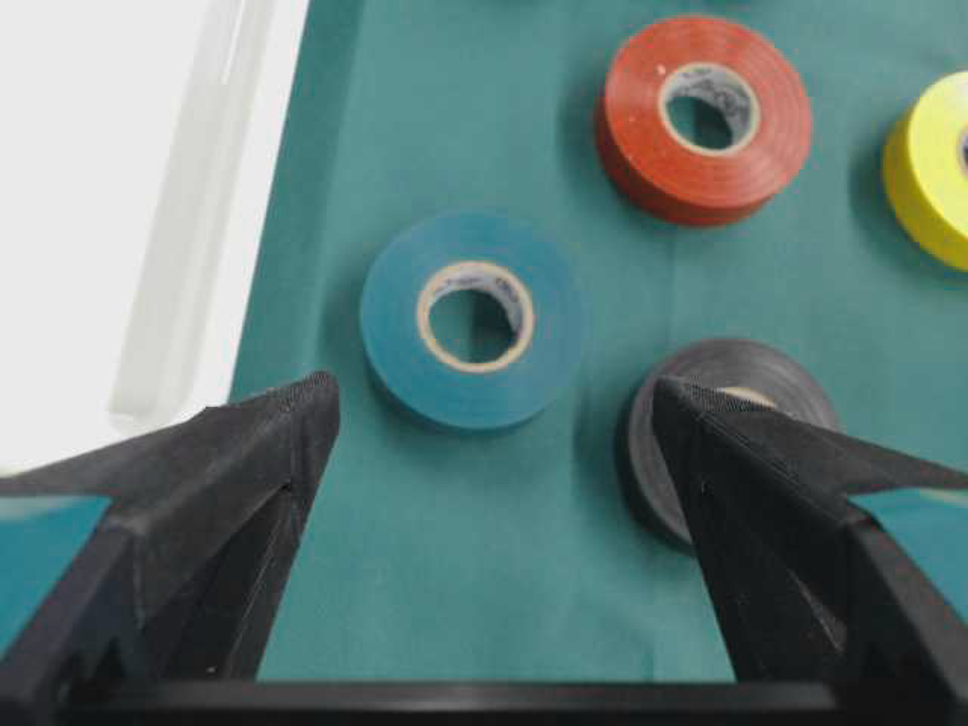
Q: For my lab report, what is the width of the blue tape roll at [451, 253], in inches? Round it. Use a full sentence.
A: Edge to edge, the blue tape roll at [451, 253] spans 3 inches.
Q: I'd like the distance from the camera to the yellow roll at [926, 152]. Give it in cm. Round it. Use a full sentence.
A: Looking through the camera, the yellow roll at [926, 152] is about 34 centimeters away.
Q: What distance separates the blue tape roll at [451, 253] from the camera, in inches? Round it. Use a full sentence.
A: The estimated depth of the blue tape roll at [451, 253] from the camera is 12 inches.
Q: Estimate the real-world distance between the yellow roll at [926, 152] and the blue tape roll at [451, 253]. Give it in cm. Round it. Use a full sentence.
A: The yellow roll at [926, 152] and the blue tape roll at [451, 253] sit about 18 centimeters from each other.
